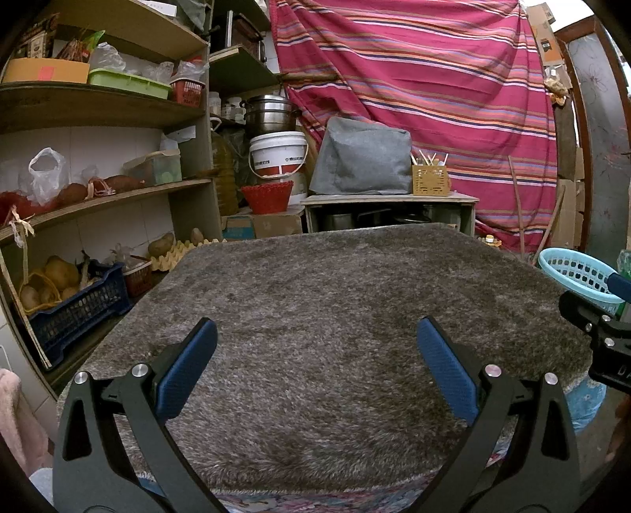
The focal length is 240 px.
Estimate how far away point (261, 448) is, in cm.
12.9
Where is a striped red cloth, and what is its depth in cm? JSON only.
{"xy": [454, 73], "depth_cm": 94.9}
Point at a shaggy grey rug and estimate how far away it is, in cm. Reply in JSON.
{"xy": [316, 390], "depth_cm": 18.3}
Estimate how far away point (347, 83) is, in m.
1.12
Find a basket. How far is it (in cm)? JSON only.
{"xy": [268, 198], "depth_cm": 97.1}
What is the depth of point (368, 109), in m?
1.16
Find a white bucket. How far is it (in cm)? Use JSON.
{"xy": [279, 154], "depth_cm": 109.8}
